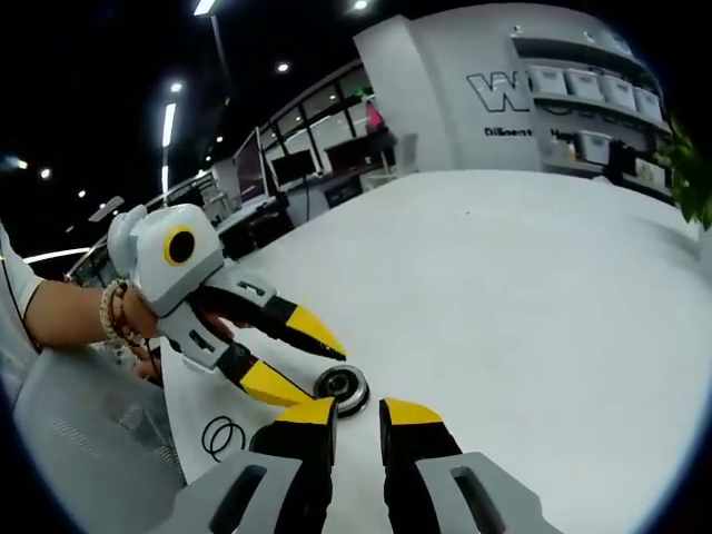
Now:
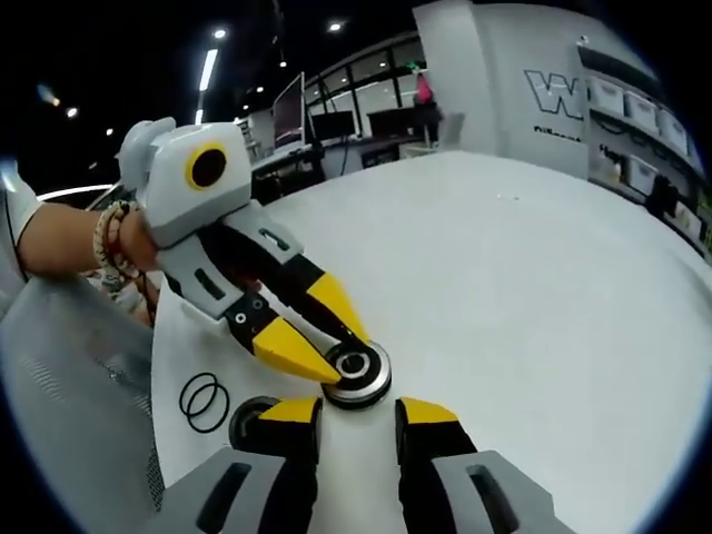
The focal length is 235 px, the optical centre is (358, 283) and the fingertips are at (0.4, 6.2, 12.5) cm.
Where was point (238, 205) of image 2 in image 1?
[215, 268]
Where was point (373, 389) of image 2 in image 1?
[353, 400]
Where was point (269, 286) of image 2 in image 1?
[257, 326]
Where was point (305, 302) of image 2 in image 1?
[287, 332]
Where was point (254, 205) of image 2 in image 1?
[228, 263]
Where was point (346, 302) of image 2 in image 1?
[320, 326]
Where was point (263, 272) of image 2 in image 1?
[248, 316]
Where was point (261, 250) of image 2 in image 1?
[243, 299]
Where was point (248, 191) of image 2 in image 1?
[220, 255]
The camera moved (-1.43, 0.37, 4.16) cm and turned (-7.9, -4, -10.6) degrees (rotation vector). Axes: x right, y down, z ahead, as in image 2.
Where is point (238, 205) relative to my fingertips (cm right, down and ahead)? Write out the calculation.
In image 1: (215, 268)
Lens distortion: too large to triangulate
Depth ≈ 14.1 cm
Right of the camera ≈ -8.3 cm
Down from the camera ≈ -5.4 cm
Offset = (right, down, depth) - fingertips = (-8.3, -5.4, 14.1) - (0.4, 6.2, 12.5) = (-8.7, -11.6, 1.6) cm
If I closed now, would that point be between the fingertips? no
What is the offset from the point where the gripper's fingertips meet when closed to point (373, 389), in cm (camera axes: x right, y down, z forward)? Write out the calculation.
In image 1: (353, 400)
Lens distortion: too large to triangulate
Depth ≈ 11.6 cm
Right of the camera ≈ 0.8 cm
Down from the camera ≈ 5.7 cm
Offset = (right, down, depth) - fingertips = (0.8, 5.7, 11.6) - (0.4, 6.2, 12.5) = (0.4, -0.5, -0.9) cm
If I closed now, would that point be between the fingertips? yes
